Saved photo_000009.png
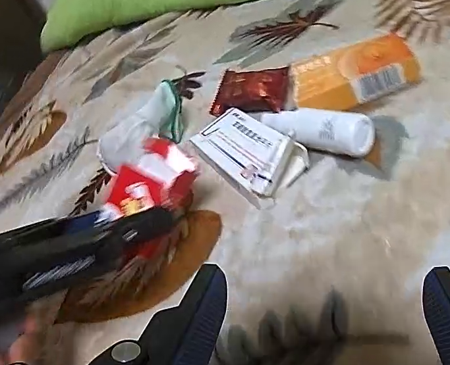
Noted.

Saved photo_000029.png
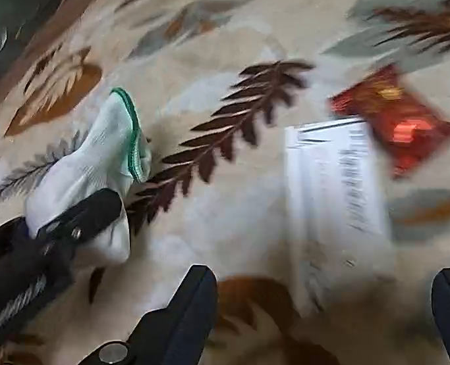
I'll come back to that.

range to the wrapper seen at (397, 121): 8.1in.
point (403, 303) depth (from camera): 7.0in.
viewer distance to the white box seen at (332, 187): 8.6in.
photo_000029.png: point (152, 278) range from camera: 9.9in.
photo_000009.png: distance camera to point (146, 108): 14.1in.
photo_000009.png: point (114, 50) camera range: 25.3in.
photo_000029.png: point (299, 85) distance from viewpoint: 11.5in.
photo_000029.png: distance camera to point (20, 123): 18.4in.
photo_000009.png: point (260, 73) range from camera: 14.1in.
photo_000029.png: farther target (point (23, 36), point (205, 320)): Point (23, 36).
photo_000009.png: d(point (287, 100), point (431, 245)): 7.7in.
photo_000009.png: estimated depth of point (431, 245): 8.0in.
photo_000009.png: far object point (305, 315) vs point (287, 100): Point (287, 100).
